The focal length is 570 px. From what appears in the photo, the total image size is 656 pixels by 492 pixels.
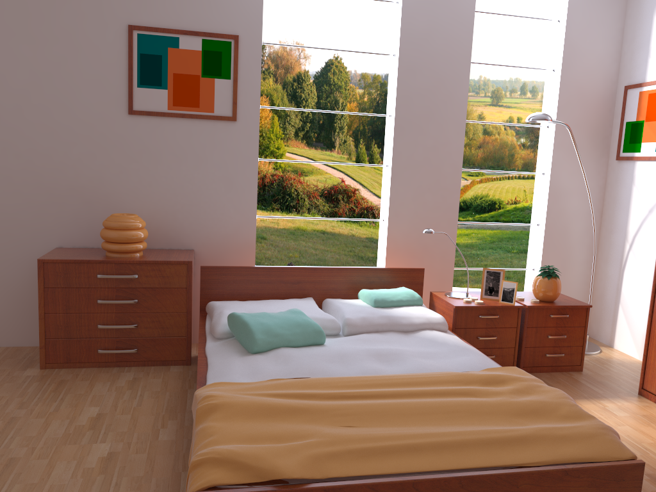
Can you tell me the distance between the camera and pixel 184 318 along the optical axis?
3272 mm

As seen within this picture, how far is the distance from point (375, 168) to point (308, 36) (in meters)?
1.46

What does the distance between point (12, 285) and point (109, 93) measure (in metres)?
1.30

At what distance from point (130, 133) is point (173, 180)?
0.38m

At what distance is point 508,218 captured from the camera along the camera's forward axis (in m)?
5.94

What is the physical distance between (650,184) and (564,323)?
115 centimetres

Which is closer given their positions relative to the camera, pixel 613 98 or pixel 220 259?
pixel 220 259

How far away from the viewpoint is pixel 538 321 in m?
3.43

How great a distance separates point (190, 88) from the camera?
3.47 meters

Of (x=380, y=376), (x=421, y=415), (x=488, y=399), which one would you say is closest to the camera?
(x=421, y=415)

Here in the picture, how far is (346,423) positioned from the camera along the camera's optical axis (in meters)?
1.95

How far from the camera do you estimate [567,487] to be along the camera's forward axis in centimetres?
179

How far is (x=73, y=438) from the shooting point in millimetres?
2405

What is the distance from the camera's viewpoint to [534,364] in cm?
347

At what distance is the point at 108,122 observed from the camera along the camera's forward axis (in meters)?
3.41

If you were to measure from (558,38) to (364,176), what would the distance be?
7.85ft

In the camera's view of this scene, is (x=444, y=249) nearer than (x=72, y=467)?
No

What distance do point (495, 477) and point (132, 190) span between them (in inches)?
105

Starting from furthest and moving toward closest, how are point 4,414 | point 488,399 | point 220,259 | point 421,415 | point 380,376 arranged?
point 220,259 → point 4,414 → point 380,376 → point 488,399 → point 421,415

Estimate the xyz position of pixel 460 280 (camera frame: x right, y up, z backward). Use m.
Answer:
(1.42, -0.37, -6.08)

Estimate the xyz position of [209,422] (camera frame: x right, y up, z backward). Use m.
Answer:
(-0.40, -0.60, -1.92)

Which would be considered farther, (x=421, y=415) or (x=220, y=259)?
(x=220, y=259)

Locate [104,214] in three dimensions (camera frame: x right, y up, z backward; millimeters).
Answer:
(-1368, 194, -3482)
